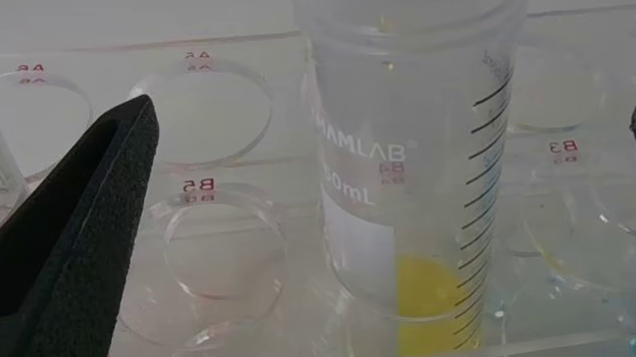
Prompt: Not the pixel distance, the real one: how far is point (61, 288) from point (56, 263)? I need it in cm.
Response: I'd say 0.3 cm.

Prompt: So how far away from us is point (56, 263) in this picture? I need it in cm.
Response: The camera is 8.5 cm from point (56, 263).

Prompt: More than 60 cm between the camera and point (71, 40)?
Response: no

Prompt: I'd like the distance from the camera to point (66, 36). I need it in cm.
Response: Point (66, 36) sits about 36.4 cm away.

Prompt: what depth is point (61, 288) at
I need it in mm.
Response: It's roughly 83 mm from the lens.

